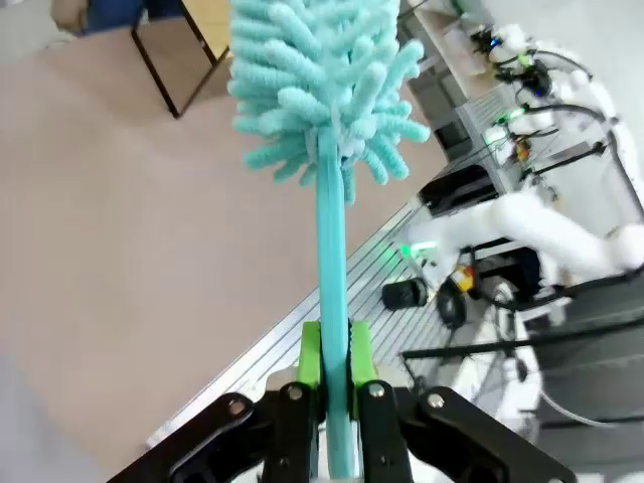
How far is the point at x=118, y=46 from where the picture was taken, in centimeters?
Depth: 49.0 centimeters.

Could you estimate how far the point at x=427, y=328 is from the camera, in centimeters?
It's roughly 108.1 centimeters from the lens.

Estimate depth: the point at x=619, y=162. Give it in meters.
The depth is 0.667 meters.

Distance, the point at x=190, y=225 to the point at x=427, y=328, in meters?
Close to 0.812 meters.

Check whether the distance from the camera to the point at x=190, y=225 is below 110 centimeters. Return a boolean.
true

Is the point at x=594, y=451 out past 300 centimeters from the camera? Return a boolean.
false

